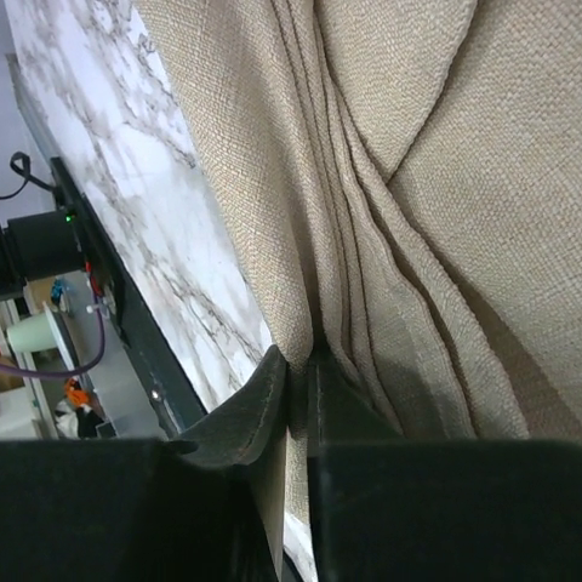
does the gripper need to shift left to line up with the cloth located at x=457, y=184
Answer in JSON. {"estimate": false}
